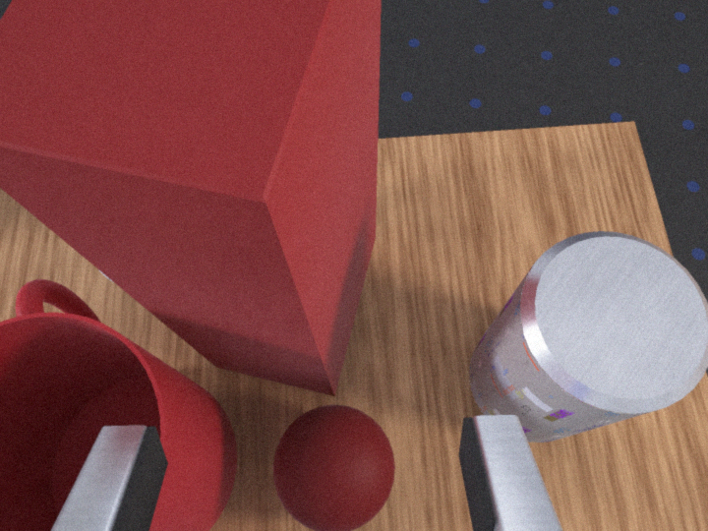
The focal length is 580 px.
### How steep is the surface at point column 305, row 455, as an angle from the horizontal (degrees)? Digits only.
24

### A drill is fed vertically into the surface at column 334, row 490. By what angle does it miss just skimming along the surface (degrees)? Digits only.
67

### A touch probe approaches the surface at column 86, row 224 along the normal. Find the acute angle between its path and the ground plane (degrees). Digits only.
0

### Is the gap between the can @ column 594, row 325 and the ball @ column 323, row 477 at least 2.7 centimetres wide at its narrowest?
yes

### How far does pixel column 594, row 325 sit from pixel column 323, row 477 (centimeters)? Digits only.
12.6

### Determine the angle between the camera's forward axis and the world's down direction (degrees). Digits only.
22

